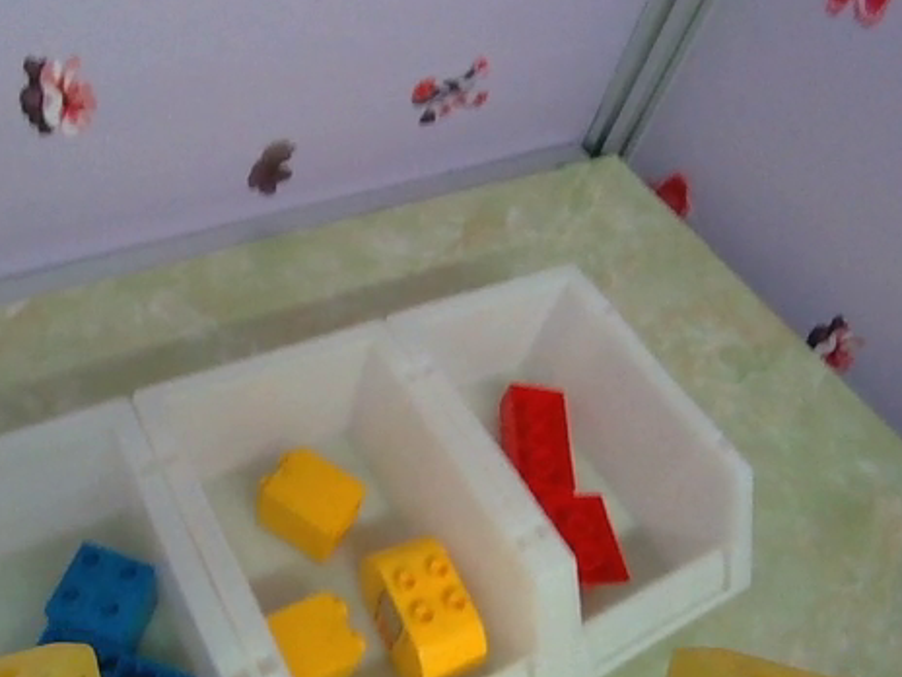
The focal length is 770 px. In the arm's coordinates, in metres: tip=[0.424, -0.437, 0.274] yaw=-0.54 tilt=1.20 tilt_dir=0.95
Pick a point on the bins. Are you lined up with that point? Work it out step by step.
Bins: pixel (257, 364)
Going straight down, the gripper lands: below the image
Offset right in the image ≈ -0.024 m
Offset up in the image ≈ 0.182 m
Image right, in the arm's axes = (cos(yaw), sin(yaw)) = (cos(-0.54), sin(-0.54)) = (0.858, -0.514)
Image up, in the arm's axes = (-sin(yaw), cos(yaw)) = (0.514, 0.858)
Move = offset right * image right + offset up * image up = -0.024 * (0.858, -0.514) + 0.182 * (0.514, 0.858) = (0.073, 0.168) m
Target = tip + move = (0.424, -0.437) + (0.073, 0.168) = (0.497, -0.269) m
Distance to move = sqrt(0.073^2 + 0.168^2) = 0.183 m
Lined up (within 0.02 m)? 0.183 >= 0.02, so no
